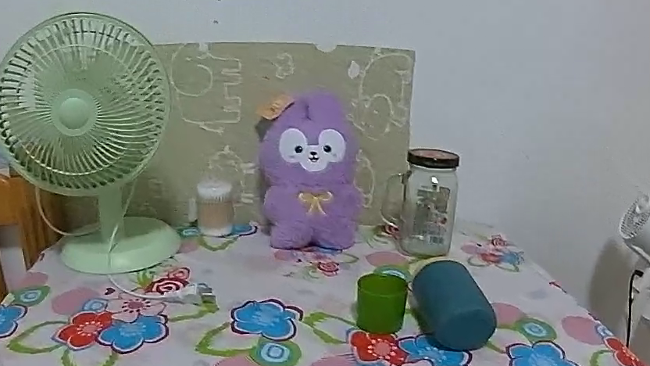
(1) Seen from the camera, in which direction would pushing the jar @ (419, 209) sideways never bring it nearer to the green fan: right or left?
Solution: Right.
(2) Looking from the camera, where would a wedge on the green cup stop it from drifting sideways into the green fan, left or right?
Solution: Left.
